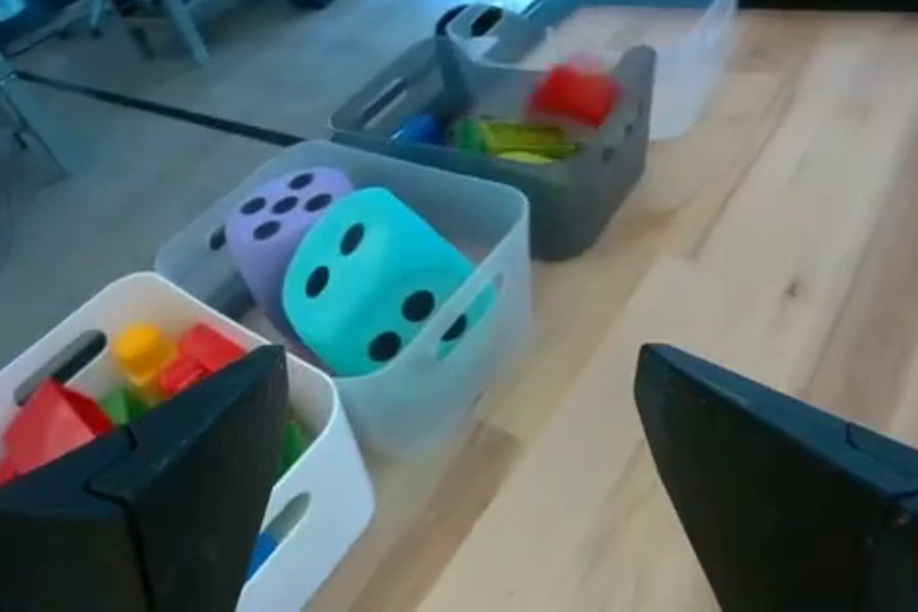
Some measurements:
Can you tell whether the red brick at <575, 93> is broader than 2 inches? Nope.
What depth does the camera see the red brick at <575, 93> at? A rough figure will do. Approximately 16 inches.
